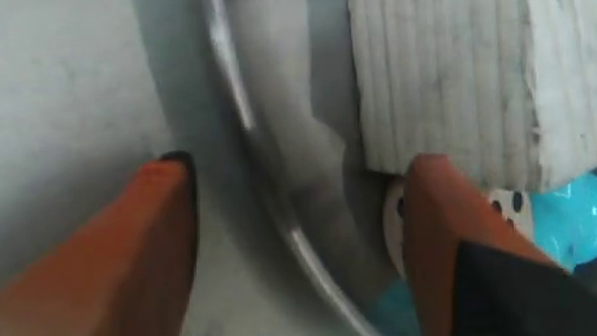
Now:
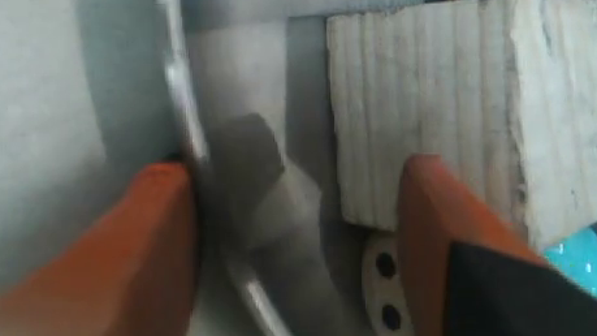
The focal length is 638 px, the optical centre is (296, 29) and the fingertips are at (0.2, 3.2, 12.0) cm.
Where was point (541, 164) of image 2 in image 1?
[554, 109]
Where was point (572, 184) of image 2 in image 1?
[582, 128]
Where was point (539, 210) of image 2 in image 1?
[551, 151]
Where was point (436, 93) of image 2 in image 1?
[454, 49]
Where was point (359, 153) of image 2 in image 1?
[381, 108]
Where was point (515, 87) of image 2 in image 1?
[529, 39]
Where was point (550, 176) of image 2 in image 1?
[562, 120]
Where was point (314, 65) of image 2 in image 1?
[336, 26]
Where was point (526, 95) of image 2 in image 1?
[539, 46]
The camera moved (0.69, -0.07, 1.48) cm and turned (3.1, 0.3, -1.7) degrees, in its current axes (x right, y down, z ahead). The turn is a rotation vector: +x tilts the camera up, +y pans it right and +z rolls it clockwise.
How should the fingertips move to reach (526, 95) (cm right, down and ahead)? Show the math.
In image 1: (539, 46)
Lens distortion: small
Without the rotation = (539, 46) rotated by (-3.1, -0.3, 1.7) degrees = (535, 88)
Shift in x = 535 - 526 = 9 px, too small to triangulate
Depth by eye ≈ 12.1 cm
Right of the camera = (x - centre x) · depth / focal length = (526 - 296) · 12.1 / 638 = 4.4 cm
Down from the camera = (y - centre y) · depth / focal length = (95 - 29) · 12.1 / 638 = 1.3 cm
Offset = (right, down, depth) - fingertips = (4.4, 1.3, 12.1) - (0.2, 3.2, 12.0) = (4.2, -1.9, 0.1) cm
Would the fingertips close on that exact spot? maybe
